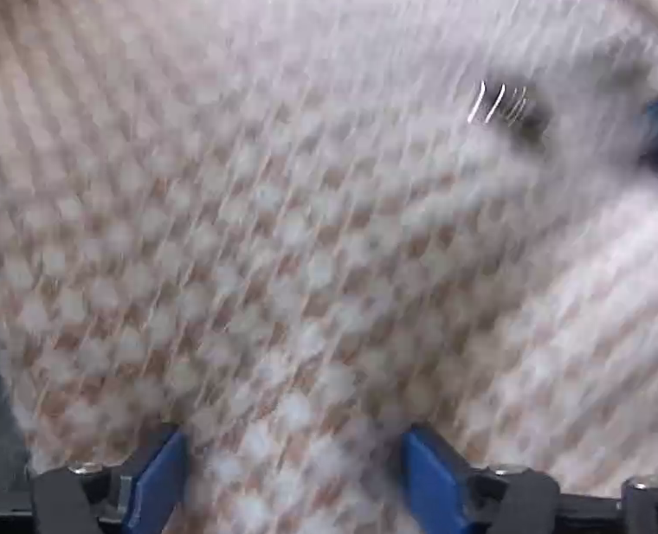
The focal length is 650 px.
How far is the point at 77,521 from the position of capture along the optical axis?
0.268ft

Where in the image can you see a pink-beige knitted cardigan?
(287,150)

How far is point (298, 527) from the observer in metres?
0.147

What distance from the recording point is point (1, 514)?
0.086 meters

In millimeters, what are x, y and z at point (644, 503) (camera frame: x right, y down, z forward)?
(49, 36, 87)

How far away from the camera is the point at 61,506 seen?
0.086 metres

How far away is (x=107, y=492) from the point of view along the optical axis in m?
0.101

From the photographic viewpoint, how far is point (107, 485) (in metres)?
0.102

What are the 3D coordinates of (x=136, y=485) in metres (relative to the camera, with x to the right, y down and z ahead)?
(-0.033, 0.038, 0.105)

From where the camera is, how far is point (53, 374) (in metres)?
0.158

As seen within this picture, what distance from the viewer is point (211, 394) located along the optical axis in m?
0.160

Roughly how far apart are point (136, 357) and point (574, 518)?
0.378 feet
